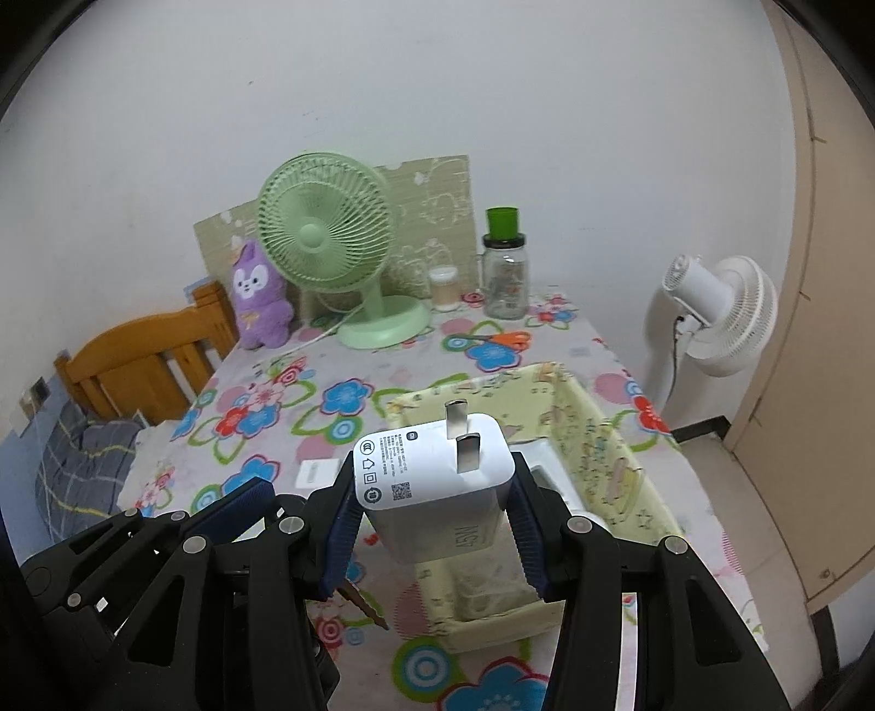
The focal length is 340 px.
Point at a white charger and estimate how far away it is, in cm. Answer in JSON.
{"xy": [432, 484], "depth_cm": 9.0}
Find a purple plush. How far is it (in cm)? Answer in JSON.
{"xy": [262, 309], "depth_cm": 56.8}
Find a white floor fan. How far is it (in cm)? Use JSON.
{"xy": [712, 322], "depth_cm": 52.6}
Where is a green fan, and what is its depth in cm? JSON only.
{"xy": [326, 213], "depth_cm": 37.7}
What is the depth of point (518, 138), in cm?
50.0
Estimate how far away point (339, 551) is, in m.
0.08
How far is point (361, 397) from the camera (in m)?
0.44
